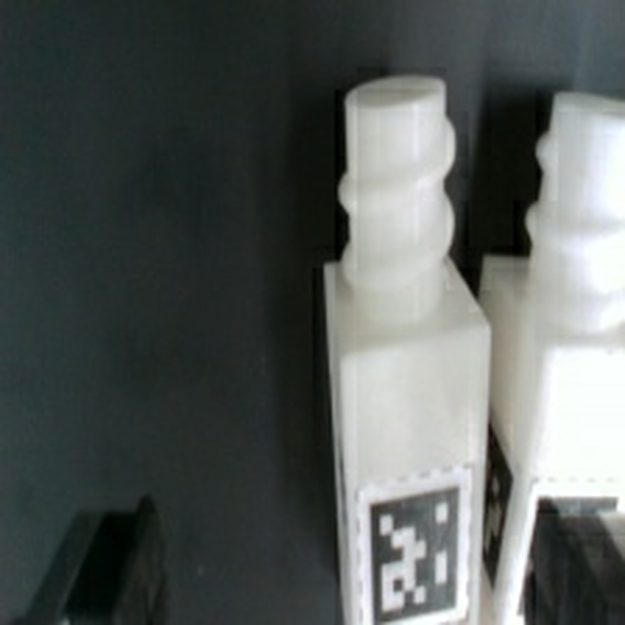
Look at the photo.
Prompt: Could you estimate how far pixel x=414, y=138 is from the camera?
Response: 0.084 m

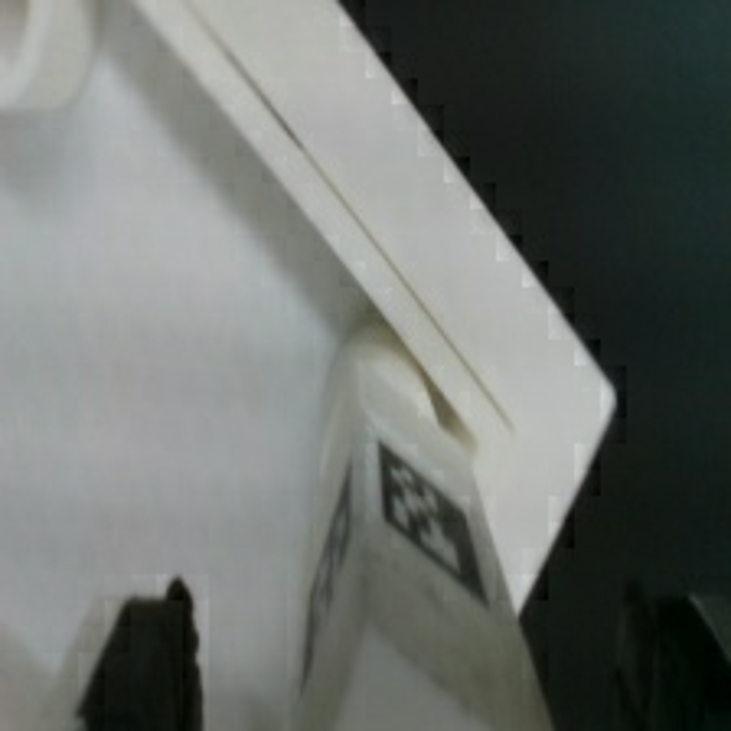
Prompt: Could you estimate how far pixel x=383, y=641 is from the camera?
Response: 0.065 m

